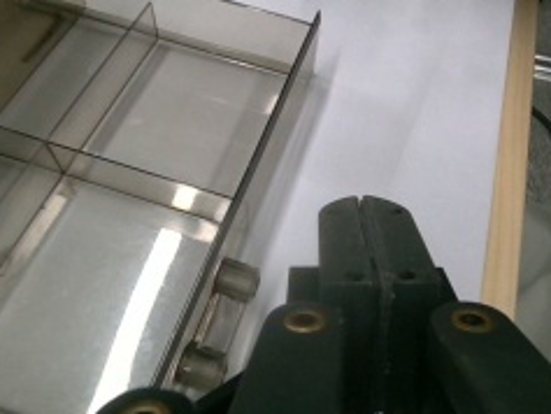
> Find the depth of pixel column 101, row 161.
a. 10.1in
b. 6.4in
b. 6.4in
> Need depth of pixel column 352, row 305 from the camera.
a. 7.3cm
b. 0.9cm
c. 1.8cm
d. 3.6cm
a. 7.3cm
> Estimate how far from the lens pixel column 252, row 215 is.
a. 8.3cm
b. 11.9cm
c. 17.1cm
c. 17.1cm
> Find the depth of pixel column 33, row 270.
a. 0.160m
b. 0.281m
a. 0.160m
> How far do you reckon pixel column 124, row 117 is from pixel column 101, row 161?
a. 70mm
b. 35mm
b. 35mm
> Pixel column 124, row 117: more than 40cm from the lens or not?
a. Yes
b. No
b. No
